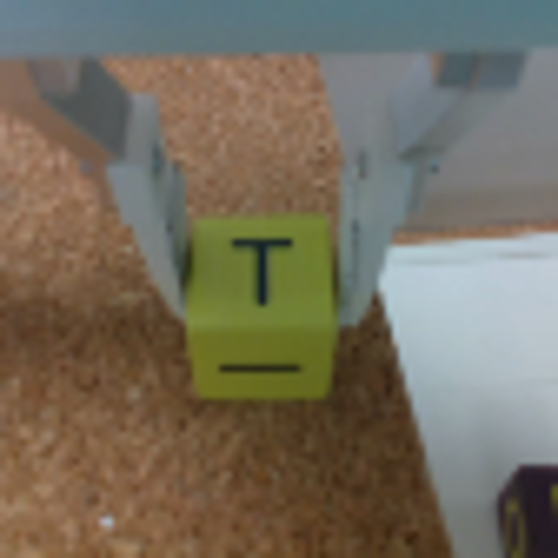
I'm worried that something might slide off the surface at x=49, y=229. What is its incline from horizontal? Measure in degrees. 0 degrees.
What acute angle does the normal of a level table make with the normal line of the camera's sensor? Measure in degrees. 38 degrees.
